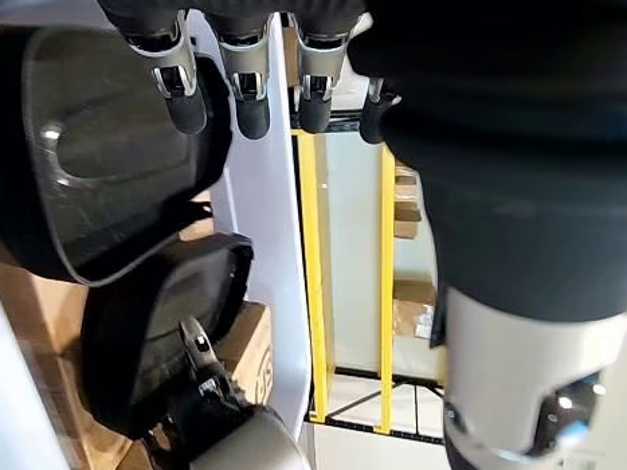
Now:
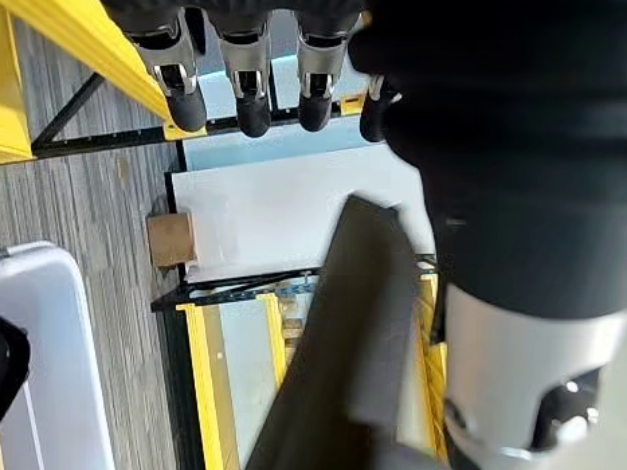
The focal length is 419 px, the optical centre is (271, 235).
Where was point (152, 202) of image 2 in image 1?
hidden
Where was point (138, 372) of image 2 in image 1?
hidden
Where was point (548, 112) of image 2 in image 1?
on the gripper
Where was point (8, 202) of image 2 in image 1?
out of view
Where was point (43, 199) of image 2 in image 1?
out of view
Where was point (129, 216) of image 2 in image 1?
hidden
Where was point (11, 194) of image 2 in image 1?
out of view
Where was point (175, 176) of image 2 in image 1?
out of view
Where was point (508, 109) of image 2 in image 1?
on the gripper
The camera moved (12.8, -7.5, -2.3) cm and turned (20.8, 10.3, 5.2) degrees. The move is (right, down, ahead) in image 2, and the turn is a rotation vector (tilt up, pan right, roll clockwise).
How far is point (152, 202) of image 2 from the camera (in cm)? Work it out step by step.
In image 1: hidden, so can't triangulate
Depth by eye ≈ 162.5 cm
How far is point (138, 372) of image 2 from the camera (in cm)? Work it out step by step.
In image 1: hidden, so can't triangulate
Depth by eye ≈ 134.9 cm
